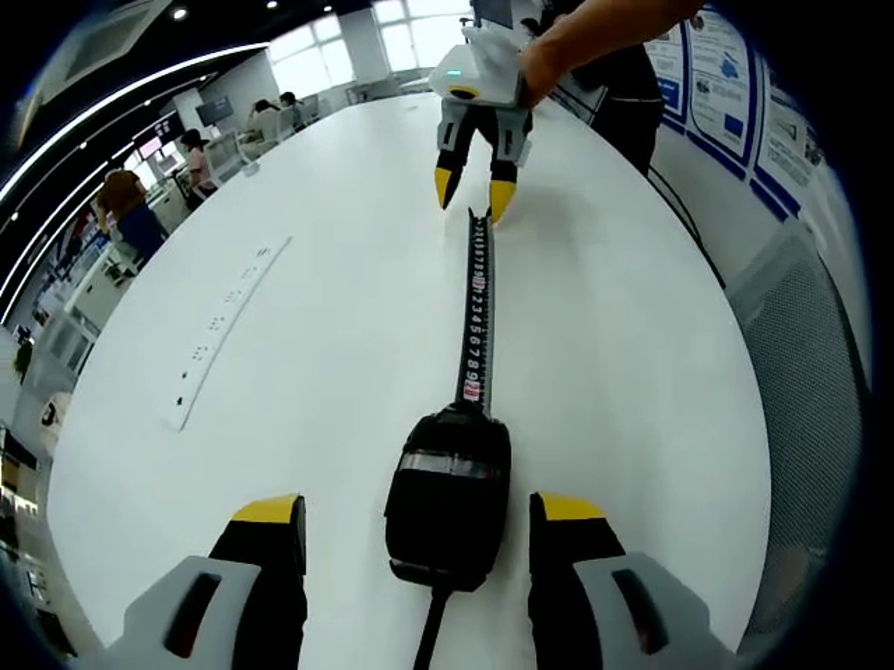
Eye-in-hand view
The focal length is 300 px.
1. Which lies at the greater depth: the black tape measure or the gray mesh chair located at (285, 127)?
gray mesh chair
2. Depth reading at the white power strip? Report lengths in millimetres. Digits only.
250
